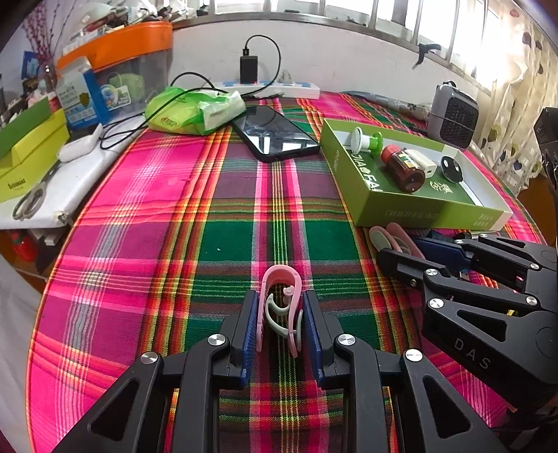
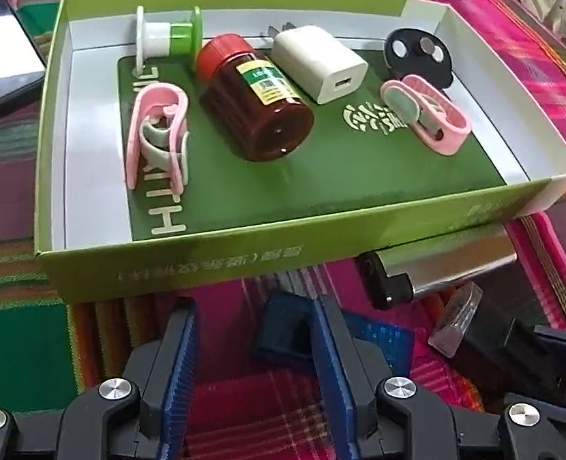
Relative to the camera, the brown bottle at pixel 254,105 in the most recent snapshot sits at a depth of 15 cm.
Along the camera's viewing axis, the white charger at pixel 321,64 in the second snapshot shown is 19 cm out.
